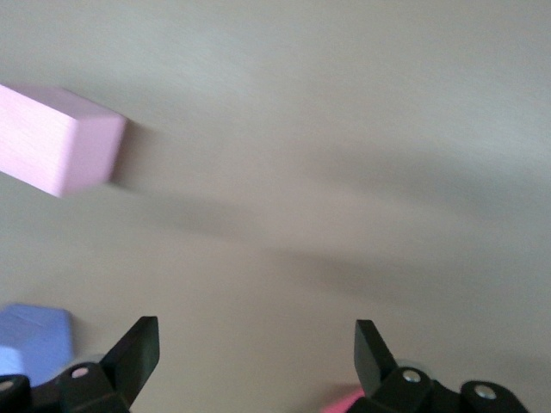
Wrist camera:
[INFO] Cam view up-or-down from the gripper axis for the pink block at 60,138: up
[INFO] the sky blue block at 35,333 distance from fingertips (inches): 10.1
[INFO] the pink block at 60,138 side-to-side offset from the jaws (inches; use signs: + is right): -5.3
[INFO] gripper approach offset of the pink block at 60,138 (inches): 2.6
